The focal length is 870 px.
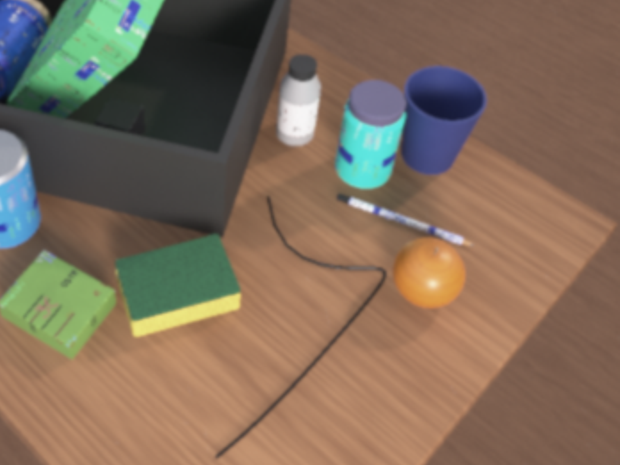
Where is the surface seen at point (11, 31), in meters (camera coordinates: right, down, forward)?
(-0.341, -0.230, 0.942)

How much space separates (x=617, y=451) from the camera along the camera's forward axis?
1778 millimetres

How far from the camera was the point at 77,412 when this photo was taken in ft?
2.574

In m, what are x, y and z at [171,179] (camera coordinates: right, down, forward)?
(-0.137, -0.053, 0.853)

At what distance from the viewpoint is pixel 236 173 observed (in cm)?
89.9

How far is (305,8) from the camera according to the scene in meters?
2.463

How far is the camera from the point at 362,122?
2.920 feet

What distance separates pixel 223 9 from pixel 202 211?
296 mm

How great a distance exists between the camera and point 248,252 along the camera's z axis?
90.6 cm

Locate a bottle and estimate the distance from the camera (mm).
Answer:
(298,100), 941 mm

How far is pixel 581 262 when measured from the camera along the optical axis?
0.944 metres

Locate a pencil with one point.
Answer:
(403, 220)

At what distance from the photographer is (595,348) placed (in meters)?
1.903

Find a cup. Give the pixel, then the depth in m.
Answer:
(440, 100), 0.986 m

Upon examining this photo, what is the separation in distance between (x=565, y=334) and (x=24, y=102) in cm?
133.5
